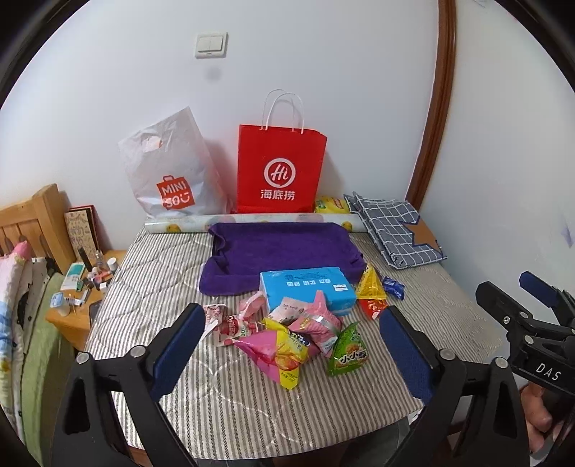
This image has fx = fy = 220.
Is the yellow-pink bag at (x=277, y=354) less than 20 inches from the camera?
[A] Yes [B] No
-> A
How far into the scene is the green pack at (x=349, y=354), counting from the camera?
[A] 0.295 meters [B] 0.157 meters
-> A
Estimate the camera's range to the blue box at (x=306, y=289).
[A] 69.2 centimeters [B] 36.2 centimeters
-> B
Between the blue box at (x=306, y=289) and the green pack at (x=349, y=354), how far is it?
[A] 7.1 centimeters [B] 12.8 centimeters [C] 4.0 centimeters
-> B
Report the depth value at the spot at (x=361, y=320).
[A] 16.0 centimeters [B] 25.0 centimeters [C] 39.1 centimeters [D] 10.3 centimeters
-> C
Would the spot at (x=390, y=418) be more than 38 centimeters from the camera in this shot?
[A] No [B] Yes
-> A
